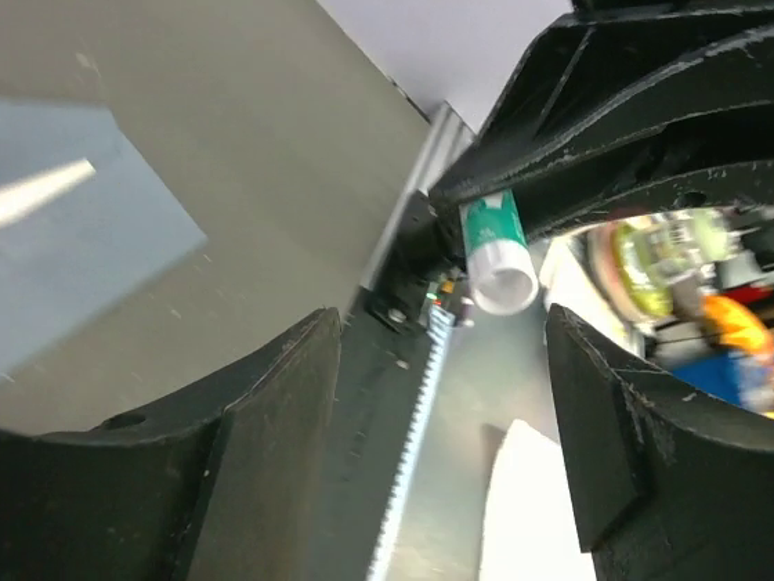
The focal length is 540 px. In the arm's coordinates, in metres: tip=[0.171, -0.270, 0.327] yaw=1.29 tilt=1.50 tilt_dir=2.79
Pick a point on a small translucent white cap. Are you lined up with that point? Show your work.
Small translucent white cap: at (499, 266)
Going straight down, the gripper lands at: (85, 480)
Offset right in the image ≈ 0.008 m
Offset up in the image ≈ 0.014 m
Image right, in the arm's axes = (cos(yaw), sin(yaw)) = (cos(1.29), sin(1.29)) = (0.277, 0.961)
Image up, in the arm's axes = (-sin(yaw), cos(yaw)) = (-0.961, 0.277)
Move = offset right * image right + offset up * image up = 0.008 * (0.277, 0.961) + 0.014 * (-0.961, 0.277) = (-0.011, 0.012) m
Goal = tip + move = (0.171, -0.270) + (-0.011, 0.012) = (0.160, -0.258) m
Distance to move = sqrt((-0.011)^2 + 0.012^2) = 0.016 m
Lined up (within 0.02 m)? 0.016 < 0.02, so yes
